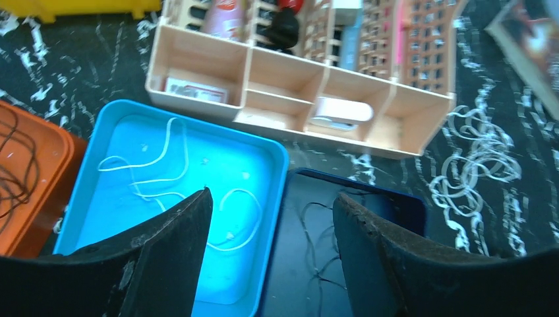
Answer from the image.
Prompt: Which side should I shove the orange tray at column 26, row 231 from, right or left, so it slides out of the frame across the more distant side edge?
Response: Left

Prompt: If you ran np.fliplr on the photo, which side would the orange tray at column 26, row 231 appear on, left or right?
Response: Right

